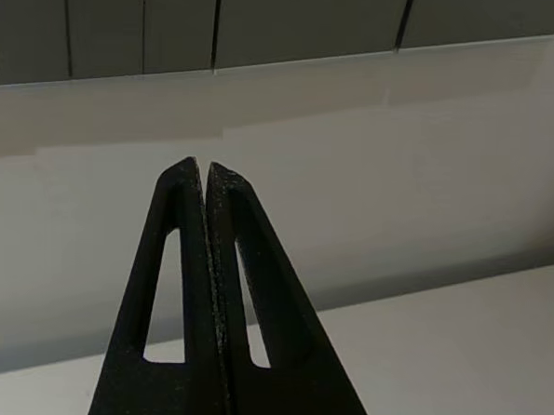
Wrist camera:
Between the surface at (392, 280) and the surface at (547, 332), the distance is 9.4cm.
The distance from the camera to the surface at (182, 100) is 26.9cm.
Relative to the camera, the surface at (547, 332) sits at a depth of 40.9cm.
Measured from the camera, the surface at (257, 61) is 25.3cm away.
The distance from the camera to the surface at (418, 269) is 44.5cm.
